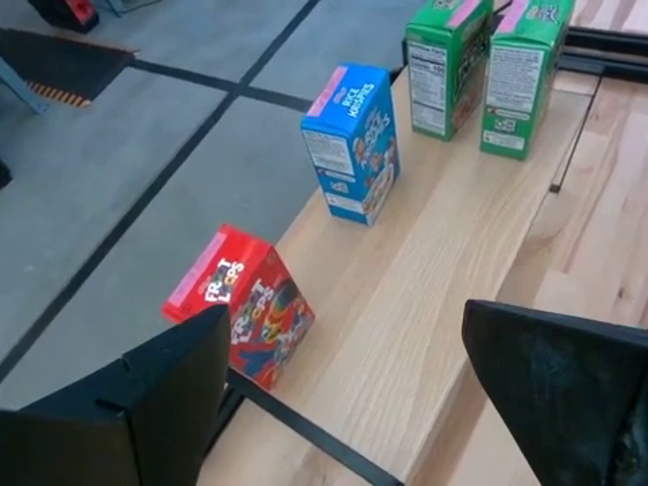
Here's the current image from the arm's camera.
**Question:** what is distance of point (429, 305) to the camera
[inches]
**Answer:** Around 14.2 in.

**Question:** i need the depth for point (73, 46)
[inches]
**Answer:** Around 111.1 in.

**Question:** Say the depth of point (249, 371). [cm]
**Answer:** Around 30.5 cm.

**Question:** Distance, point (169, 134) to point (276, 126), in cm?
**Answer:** Around 56.7 cm.

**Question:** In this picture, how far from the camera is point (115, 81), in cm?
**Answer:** Around 250.4 cm.

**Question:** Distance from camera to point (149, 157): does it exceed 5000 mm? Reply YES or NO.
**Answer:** NO.

